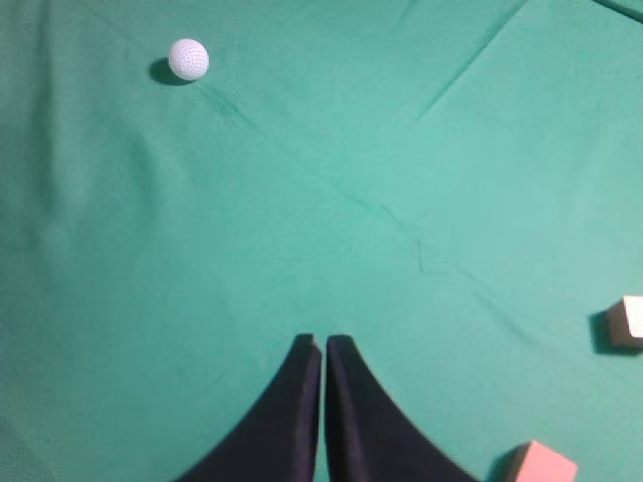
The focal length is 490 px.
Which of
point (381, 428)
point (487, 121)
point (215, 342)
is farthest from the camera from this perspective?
point (487, 121)

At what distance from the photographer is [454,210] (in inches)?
17.74

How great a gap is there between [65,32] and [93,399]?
42.2cm

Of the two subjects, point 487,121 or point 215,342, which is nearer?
point 215,342

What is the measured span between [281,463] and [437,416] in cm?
33.2

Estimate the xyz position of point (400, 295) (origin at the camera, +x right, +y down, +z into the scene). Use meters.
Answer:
(0.064, 0.061, 0.414)

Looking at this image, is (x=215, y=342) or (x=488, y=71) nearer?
(x=215, y=342)

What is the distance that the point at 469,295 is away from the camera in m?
0.41

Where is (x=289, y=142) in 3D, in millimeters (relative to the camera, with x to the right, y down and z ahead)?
(-34, -81, 495)

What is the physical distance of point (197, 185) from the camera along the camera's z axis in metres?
0.47

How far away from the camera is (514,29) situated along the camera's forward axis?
0.56 metres

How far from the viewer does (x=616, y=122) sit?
1.606ft

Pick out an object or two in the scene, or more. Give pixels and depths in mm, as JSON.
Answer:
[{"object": "ball", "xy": [187, 58], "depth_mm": 501}, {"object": "cubes", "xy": [541, 465], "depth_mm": 319}]

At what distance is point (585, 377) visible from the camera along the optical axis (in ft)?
1.23

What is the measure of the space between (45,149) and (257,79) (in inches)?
8.84

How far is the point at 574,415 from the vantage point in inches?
14.24

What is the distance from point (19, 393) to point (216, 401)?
15.4 centimetres

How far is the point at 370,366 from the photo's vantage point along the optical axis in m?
0.39
